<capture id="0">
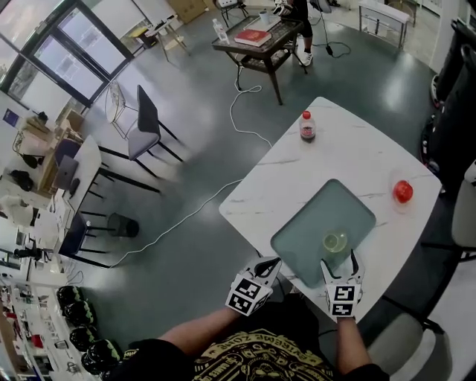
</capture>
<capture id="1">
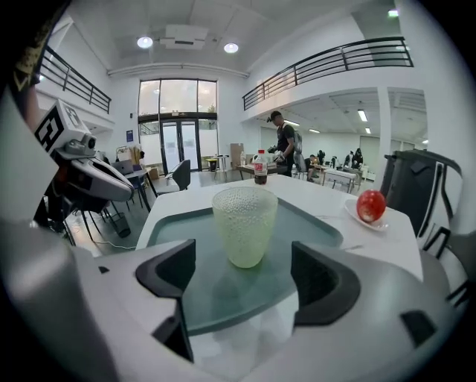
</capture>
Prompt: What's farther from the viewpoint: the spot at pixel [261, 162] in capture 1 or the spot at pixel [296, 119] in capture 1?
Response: spot at pixel [296, 119] in capture 1

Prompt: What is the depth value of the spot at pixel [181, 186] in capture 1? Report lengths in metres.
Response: 1.44

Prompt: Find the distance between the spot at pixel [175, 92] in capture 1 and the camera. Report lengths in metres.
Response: 3.73

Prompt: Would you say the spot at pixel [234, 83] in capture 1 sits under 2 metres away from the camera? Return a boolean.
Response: false

